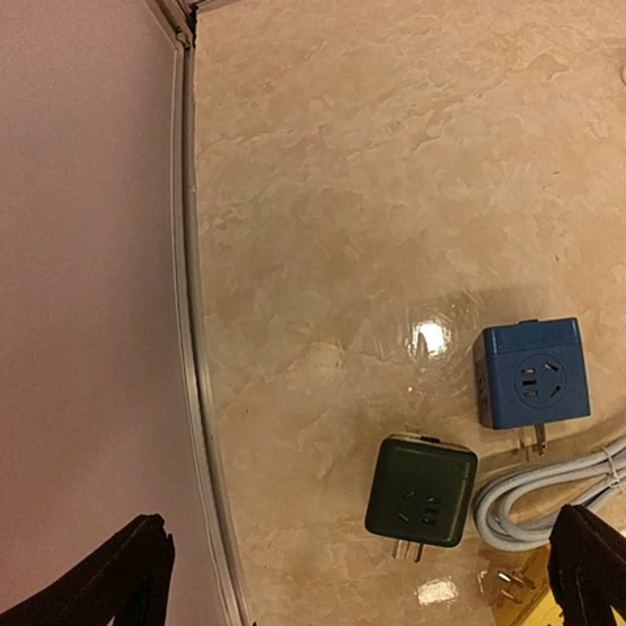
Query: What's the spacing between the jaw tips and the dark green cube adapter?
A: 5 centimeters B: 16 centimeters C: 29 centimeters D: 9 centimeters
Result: B: 16 centimeters
